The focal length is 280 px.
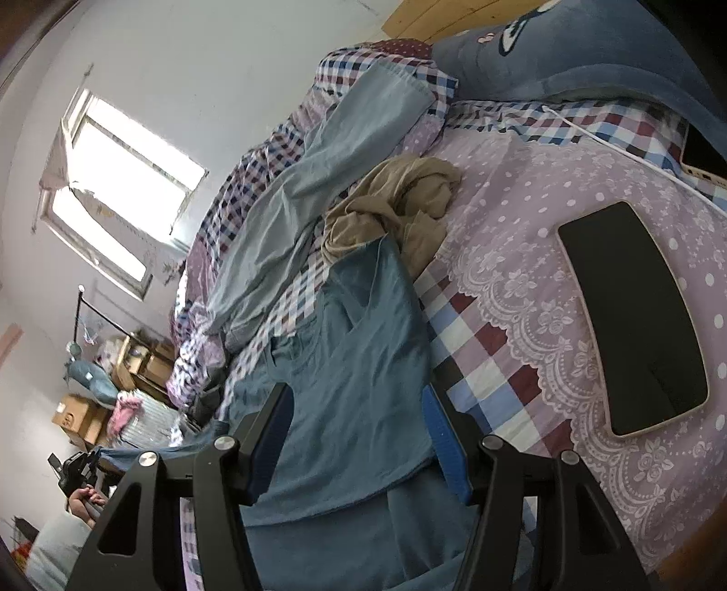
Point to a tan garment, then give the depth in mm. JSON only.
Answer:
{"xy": [395, 205], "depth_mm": 371}

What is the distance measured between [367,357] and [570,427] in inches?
7.72

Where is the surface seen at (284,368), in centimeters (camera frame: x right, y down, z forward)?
(-12.1, 8.5, 43.7)

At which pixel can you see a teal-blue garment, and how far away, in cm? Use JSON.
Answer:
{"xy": [358, 359], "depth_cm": 28.8}

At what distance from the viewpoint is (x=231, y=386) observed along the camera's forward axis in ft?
2.077

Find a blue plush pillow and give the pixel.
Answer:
[568, 50]

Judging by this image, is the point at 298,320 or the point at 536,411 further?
the point at 298,320

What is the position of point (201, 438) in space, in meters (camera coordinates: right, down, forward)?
(-0.359, 0.279, 0.519)

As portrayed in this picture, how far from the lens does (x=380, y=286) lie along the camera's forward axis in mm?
298

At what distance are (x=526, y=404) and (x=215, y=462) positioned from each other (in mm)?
171

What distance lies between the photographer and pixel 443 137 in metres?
0.526

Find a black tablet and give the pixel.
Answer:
(636, 318)

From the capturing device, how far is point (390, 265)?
0.280m

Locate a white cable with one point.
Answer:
[604,142]

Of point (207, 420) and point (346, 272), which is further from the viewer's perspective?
point (207, 420)

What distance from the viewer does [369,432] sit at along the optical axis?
0.734ft

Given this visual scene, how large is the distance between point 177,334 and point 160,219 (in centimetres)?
74.5

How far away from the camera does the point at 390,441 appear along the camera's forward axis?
0.653 ft

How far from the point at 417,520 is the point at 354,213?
33.3 centimetres

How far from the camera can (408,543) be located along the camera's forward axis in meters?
0.136

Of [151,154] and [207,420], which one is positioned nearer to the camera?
[207,420]

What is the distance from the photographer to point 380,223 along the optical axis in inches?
13.52
